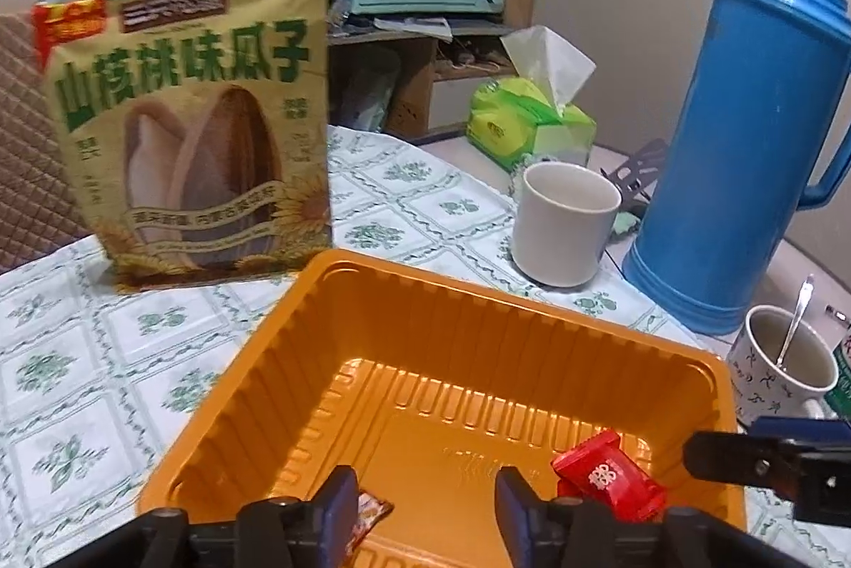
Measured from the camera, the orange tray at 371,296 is 34.0 centimetres away.
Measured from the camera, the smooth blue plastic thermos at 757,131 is 31.9 centimetres away.
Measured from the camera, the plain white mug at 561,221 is 39.6 centimetres away.
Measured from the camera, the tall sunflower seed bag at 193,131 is 30.7 centimetres away.
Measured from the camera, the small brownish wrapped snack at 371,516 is 27.1 centimetres away.
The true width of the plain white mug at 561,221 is 8.1 centimetres.
